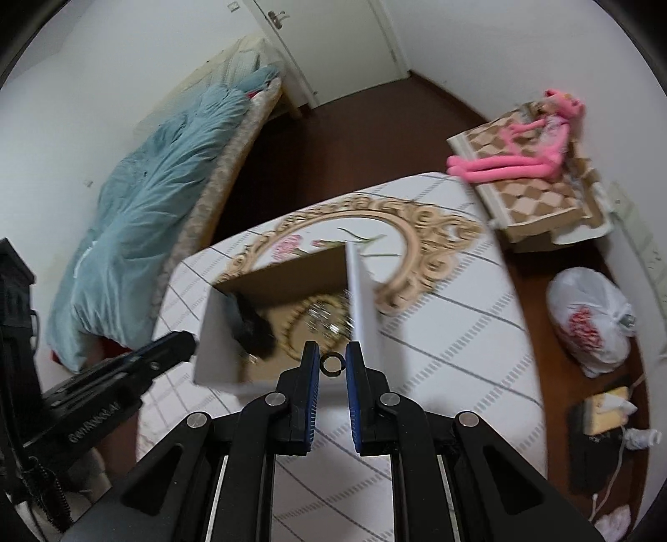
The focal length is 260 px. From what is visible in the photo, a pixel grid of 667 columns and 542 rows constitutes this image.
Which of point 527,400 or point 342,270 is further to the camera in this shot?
point 342,270

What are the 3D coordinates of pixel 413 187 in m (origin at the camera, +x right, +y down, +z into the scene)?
(0.113, -0.132, 0.326)

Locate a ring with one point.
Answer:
(332, 364)

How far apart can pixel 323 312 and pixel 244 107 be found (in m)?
1.19

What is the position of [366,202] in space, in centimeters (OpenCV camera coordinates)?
(4.9, -11.4, 34.6)

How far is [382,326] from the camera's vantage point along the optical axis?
24.9 centimetres

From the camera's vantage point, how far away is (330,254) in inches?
9.46

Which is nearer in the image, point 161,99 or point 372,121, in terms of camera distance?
point 372,121

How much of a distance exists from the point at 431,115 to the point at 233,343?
156.0cm

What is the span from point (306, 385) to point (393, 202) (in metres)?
0.30

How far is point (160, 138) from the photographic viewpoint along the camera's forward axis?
1.32 m

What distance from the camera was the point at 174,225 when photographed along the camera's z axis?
552 mm

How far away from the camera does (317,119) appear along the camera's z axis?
68.11 inches

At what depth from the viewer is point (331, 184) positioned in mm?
1167

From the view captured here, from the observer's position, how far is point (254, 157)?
1771 millimetres

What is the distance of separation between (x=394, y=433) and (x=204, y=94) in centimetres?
185.3

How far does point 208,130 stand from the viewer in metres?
0.73

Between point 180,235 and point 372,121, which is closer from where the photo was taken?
point 180,235
